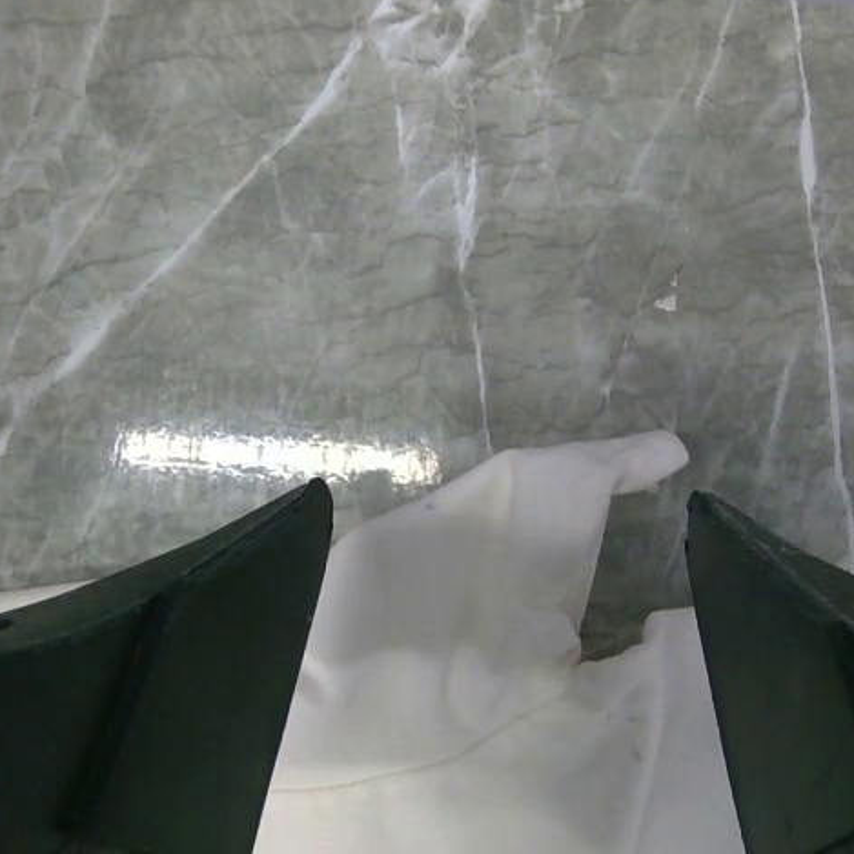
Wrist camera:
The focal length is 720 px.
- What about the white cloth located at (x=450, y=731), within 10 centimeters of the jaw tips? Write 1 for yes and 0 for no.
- 1
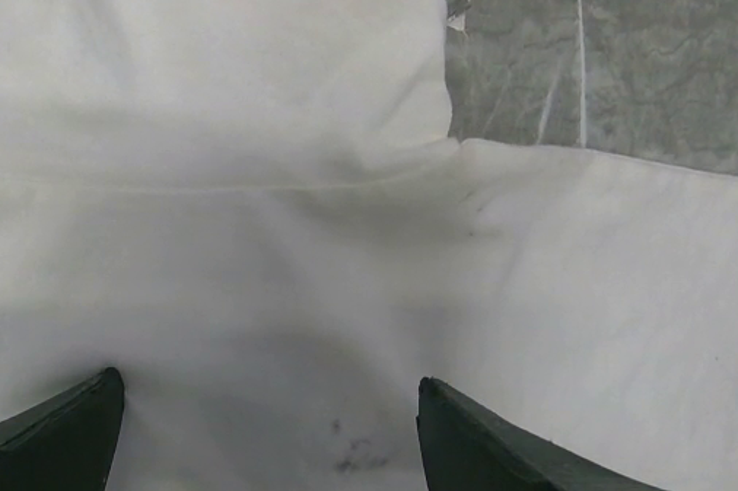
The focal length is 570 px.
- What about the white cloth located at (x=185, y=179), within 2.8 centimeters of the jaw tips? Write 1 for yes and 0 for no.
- 0
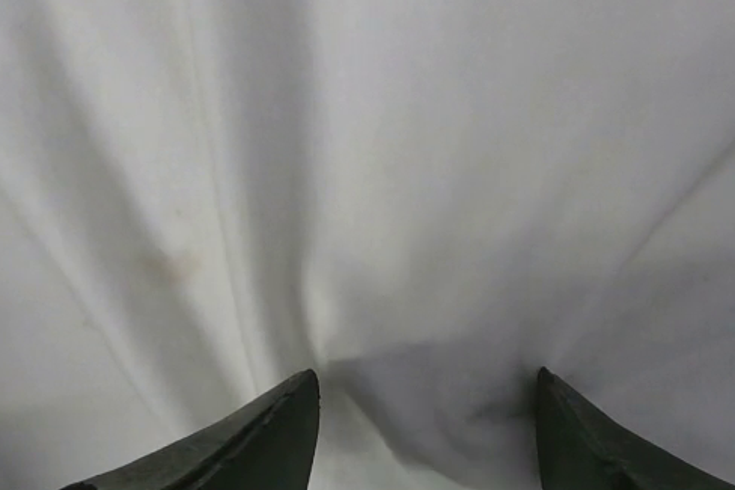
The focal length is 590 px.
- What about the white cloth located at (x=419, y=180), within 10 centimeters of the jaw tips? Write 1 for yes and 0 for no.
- 1
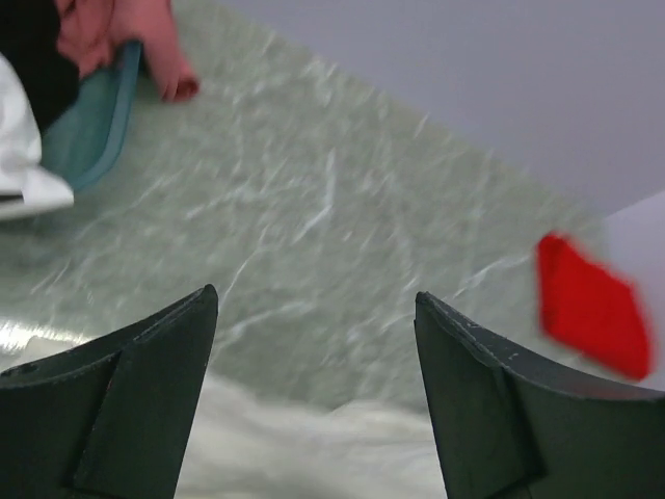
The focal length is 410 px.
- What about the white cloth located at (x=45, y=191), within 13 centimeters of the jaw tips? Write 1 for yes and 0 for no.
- 0
